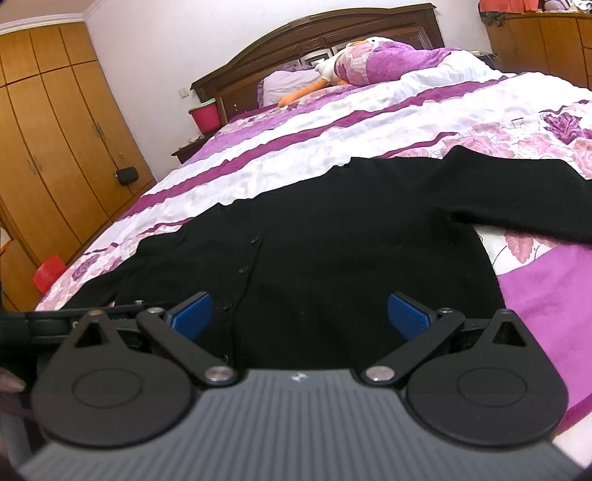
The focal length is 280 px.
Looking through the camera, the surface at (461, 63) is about 27.1 in away.
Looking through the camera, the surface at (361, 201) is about 12.6 in away.
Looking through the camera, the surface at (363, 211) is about 11.8 in away.
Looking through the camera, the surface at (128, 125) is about 92.4 in away.
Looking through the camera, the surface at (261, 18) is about 68.4 in away.
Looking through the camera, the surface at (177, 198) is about 26.3 in away.
